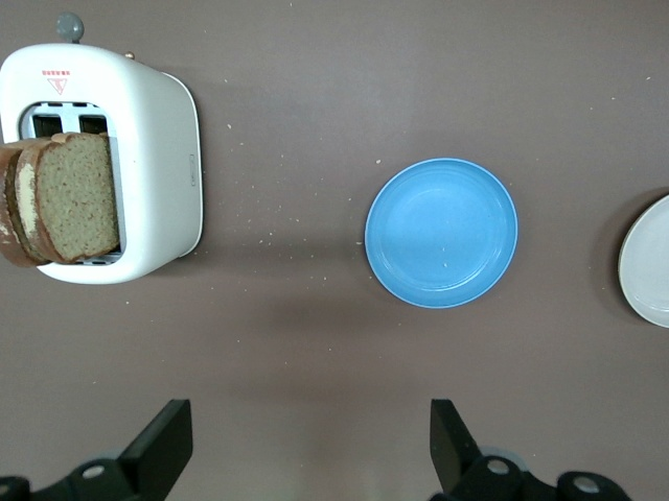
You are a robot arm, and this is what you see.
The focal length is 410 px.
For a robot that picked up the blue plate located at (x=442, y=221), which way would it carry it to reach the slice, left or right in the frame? Left
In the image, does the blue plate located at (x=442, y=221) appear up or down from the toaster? Down
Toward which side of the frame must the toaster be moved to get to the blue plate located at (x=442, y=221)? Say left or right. Right
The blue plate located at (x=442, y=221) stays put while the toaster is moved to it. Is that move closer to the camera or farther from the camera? Farther
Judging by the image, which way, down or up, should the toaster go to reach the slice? Down
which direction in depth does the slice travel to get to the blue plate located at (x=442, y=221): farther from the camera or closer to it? Farther
